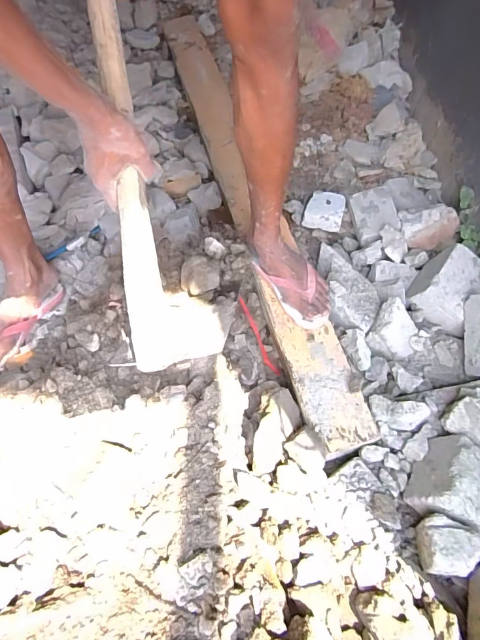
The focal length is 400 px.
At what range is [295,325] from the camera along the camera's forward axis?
80.3cm

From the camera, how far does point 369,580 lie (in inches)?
22.51

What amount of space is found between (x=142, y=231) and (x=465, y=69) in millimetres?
988

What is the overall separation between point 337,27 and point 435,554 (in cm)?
148.2

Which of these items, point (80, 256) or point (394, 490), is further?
point (80, 256)

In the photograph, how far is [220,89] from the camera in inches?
44.56

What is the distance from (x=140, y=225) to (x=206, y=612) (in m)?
0.518

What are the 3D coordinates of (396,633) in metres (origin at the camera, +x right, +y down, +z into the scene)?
(0.196, 0.393, 0.499)

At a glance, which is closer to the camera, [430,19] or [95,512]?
[95,512]

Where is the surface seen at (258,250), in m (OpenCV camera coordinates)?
(0.038, -0.140, 0.809)

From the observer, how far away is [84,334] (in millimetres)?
723

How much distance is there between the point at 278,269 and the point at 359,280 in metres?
0.210

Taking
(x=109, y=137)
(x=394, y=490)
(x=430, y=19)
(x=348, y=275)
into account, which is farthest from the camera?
(x=430, y=19)

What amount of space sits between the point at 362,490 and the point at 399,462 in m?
0.097

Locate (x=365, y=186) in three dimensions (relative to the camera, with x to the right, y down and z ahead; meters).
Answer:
(0.352, -0.374, 1.112)

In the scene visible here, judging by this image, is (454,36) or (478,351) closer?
(478,351)

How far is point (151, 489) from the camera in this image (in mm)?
649

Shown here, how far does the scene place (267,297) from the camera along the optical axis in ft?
2.767

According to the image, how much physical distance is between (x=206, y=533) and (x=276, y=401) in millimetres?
231

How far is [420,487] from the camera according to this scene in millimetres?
646

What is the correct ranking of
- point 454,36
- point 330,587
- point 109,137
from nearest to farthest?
point 109,137, point 330,587, point 454,36

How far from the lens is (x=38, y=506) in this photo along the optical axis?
582 mm

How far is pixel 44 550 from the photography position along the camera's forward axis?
565 millimetres
